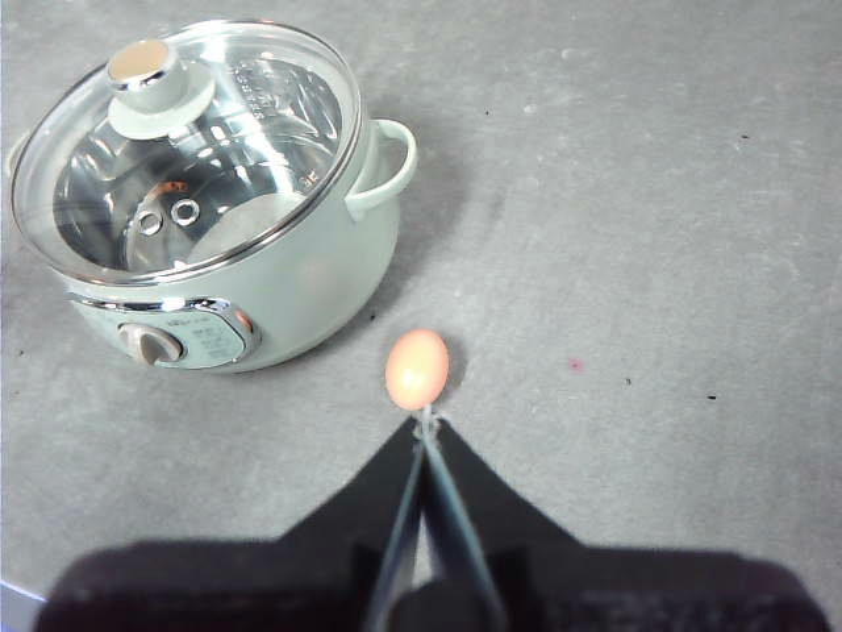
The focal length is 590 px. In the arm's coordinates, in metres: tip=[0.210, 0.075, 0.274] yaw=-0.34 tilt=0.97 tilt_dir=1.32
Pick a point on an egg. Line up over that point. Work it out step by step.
Egg: pixel (417, 369)
Spot straight below the gripper: (485, 606)
Gap right in the picture: about -0.037 m
Gap up in the picture: about 0.137 m
Picture right, in the arm's axes = (cos(yaw), sin(yaw)) = (cos(-0.34), sin(-0.34)) = (0.943, -0.333)
Picture up, in the arm's axes = (-sin(yaw), cos(yaw)) = (0.333, 0.943)
Move = gap right * picture right + gap up * picture up = -0.037 * (0.943, -0.333) + 0.137 * (0.333, 0.943) = (0.011, 0.142) m
New position = tip + move = (0.210, 0.075) + (0.011, 0.142) = (0.221, 0.217) m
Distance to move = sqrt(0.011^2 + 0.142^2) = 0.142 m
Lined up already (within 0.02 m)? 0.142 >= 0.02, so no
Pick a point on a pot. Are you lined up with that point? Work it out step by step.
Pot: pixel (262, 285)
Spot straight below the gripper: (485, 606)
Gap right in the picture: about -0.122 m
Gap up in the picture: about 0.162 m
Picture right, in the arm's axes = (cos(yaw), sin(yaw)) = (cos(-0.34), sin(-0.34)) = (0.943, -0.333)
Picture up, in the arm's axes = (-sin(yaw), cos(yaw)) = (0.333, 0.943)
Move = gap right * picture right + gap up * picture up = -0.122 * (0.943, -0.333) + 0.162 * (0.333, 0.943) = (-0.061, 0.193) m
New position = tip + move = (0.210, 0.075) + (-0.061, 0.193) = (0.149, 0.268) m
Distance to move = sqrt((-0.061)^2 + 0.193^2) = 0.202 m
Lined up (within 0.02 m)? 0.202 >= 0.02, so no
